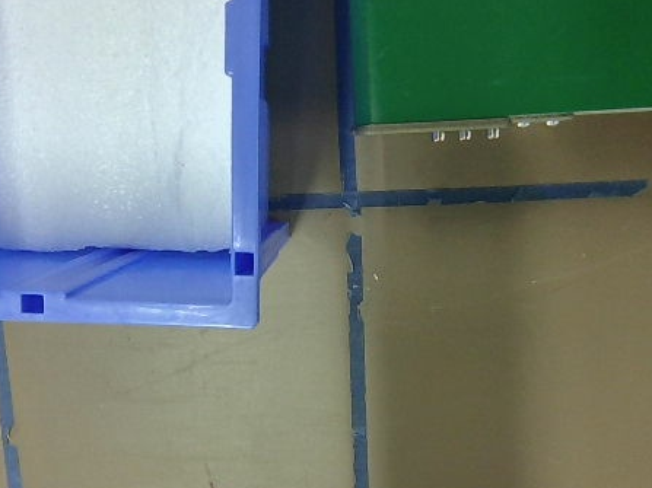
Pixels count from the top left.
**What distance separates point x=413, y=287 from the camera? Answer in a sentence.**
That's 0.435 meters.

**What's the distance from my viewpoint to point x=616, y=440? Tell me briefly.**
Roughly 0.443 meters from the viewpoint.

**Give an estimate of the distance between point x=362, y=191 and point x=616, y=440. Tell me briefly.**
Best guess: 0.237 meters.

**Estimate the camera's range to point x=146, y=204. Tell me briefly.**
Looks like 0.402 meters.

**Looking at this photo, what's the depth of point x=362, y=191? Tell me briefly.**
0.428 meters, roughly.

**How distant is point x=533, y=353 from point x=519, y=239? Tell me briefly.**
About 0.076 meters.

